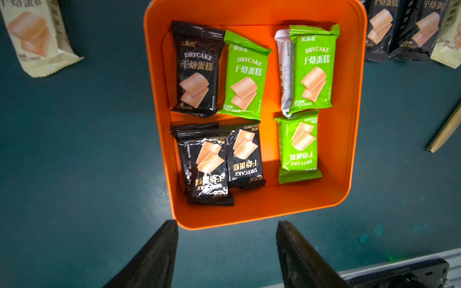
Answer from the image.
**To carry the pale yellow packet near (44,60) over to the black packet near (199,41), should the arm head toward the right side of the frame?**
yes

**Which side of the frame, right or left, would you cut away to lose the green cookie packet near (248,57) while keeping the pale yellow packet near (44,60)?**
right

